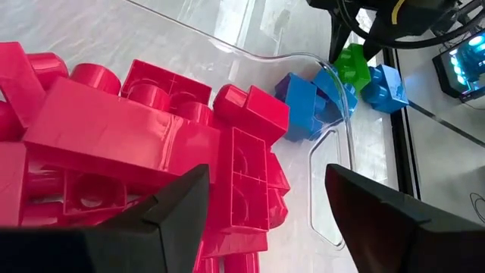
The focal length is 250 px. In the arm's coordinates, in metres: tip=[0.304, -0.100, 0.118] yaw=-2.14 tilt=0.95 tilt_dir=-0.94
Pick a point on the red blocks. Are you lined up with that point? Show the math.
Red blocks: pixel (136, 144)
Spot straight below the gripper: (229, 200)
Offset right in the picture ≈ -0.055 m
Offset up in the picture ≈ 0.025 m
Picture right, in the arm's axes = (cos(yaw), sin(yaw)) = (cos(-2.14), sin(-2.14)) = (-0.539, -0.842)
Picture up, in the arm's axes = (-sin(yaw), cos(yaw)) = (0.842, -0.539)
Move = offset right * picture right + offset up * picture up = -0.055 * (-0.539, -0.842) + 0.025 * (0.842, -0.539) = (0.051, 0.033) m
Goal = tip + move = (0.304, -0.100) + (0.051, 0.033) = (0.355, -0.067) m
Distance to move = sqrt(0.051^2 + 0.033^2) = 0.061 m
Lined up (within 0.02 m)? 0.061 >= 0.02, so no
